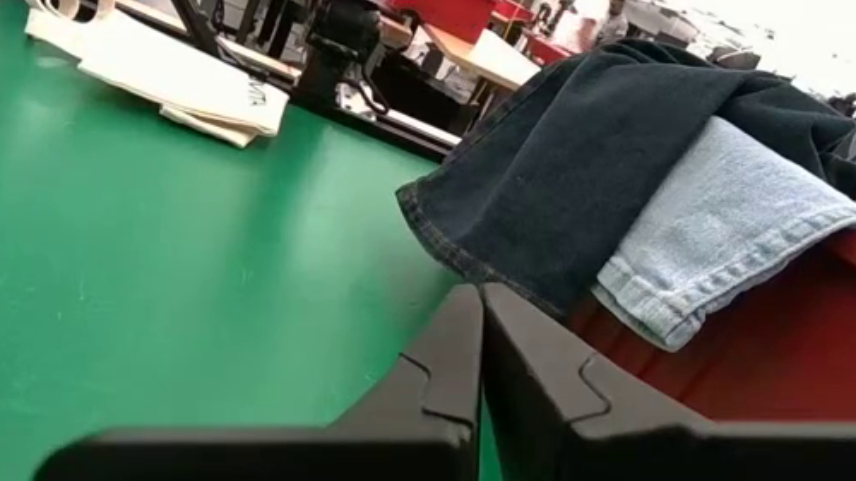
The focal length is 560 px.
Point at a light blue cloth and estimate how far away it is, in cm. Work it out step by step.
Location: (738, 211)
Edges: (674, 350), (802, 168)
Apparent size = √((802 - 674)² + (350 - 168)²) = 223 px
Real size ≈ 11.1 cm
Distance = focal length · real size / apparent size = 560 · 11.1 / 223 = 27.9 cm
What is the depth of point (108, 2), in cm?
69.1
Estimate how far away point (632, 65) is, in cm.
35.6
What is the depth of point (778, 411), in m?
0.270
